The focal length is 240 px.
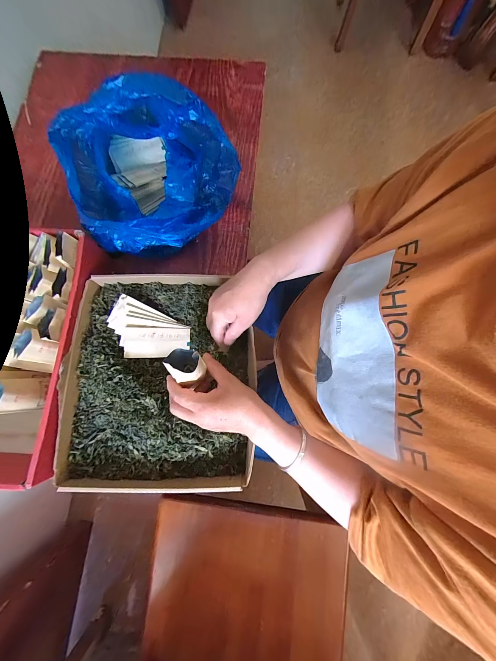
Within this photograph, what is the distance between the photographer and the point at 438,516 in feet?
0.632

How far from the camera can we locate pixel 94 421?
380 mm

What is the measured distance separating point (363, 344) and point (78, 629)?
128.5cm

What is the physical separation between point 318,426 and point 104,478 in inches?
13.87

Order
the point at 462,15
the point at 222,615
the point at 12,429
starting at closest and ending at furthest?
the point at 12,429 < the point at 222,615 < the point at 462,15

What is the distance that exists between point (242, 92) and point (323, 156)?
2.748ft

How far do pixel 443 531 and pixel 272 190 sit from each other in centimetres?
132.4

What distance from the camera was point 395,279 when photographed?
0.755ft

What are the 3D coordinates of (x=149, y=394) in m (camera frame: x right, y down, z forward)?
(-0.156, 0.102, 0.382)

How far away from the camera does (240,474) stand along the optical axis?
1.214 ft

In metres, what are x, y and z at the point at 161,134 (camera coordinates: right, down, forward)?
(-0.184, -0.417, 0.511)

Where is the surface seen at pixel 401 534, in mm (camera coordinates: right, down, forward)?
(146, 195, 229)

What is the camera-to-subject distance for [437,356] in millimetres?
188

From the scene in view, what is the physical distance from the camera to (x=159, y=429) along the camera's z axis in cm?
36.2

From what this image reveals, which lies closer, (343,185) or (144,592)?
(144,592)

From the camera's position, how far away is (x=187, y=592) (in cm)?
50.9

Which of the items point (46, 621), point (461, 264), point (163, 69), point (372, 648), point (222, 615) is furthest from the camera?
point (372, 648)

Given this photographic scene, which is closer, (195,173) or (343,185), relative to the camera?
(195,173)

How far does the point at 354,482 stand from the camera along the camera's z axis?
0.999 feet

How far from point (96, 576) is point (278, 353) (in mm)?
1092

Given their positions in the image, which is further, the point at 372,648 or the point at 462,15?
the point at 462,15

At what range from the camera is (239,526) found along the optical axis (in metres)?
0.529

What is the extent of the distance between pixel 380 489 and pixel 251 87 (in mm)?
854
